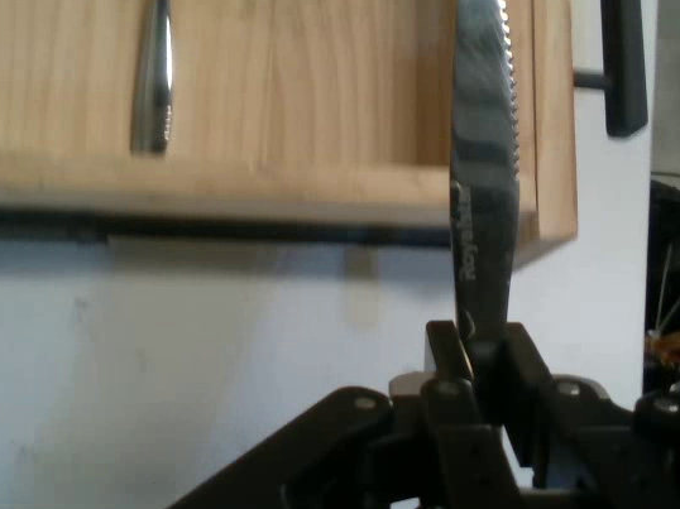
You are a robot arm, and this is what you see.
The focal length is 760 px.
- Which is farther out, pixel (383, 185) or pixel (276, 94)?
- pixel (276, 94)
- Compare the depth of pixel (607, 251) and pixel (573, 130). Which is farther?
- pixel (607, 251)
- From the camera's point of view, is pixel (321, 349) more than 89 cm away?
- no
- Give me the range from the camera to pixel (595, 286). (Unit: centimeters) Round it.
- 43 cm
